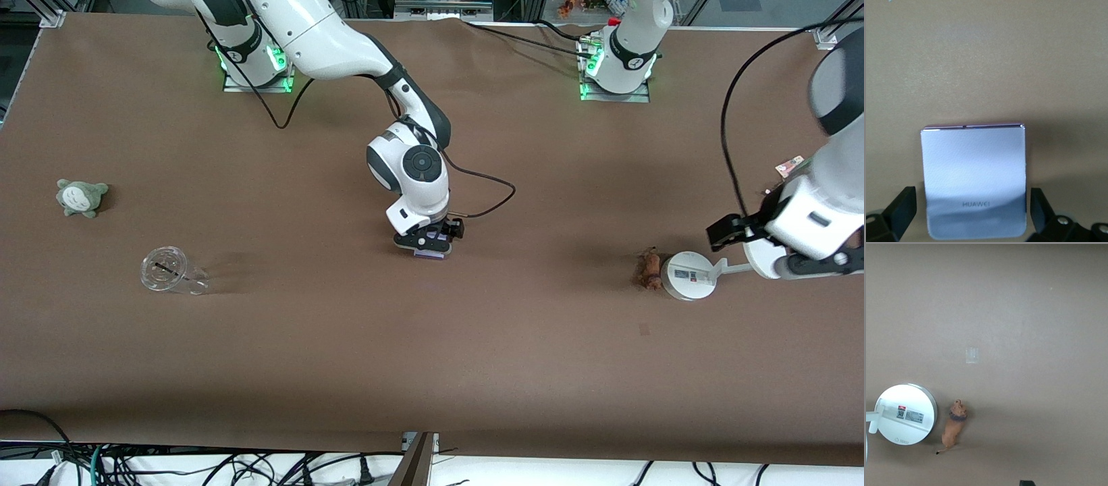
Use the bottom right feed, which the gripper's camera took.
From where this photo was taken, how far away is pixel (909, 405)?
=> Roughly 51.1 cm
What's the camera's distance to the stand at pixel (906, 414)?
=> Roughly 51.2 cm
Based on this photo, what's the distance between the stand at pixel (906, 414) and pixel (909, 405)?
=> Roughly 2.1 cm
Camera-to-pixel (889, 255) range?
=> Roughly 54.0 cm
